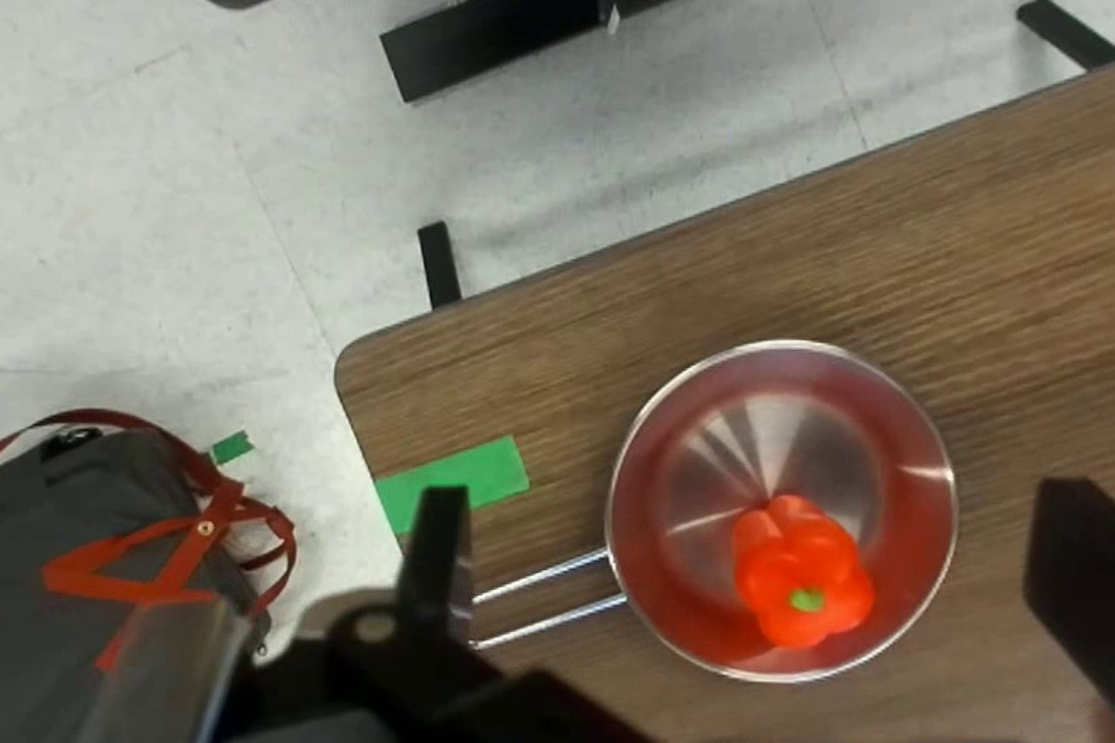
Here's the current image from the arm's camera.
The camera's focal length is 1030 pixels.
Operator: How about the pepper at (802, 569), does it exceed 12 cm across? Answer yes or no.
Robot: No.
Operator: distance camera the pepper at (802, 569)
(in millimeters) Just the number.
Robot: 395
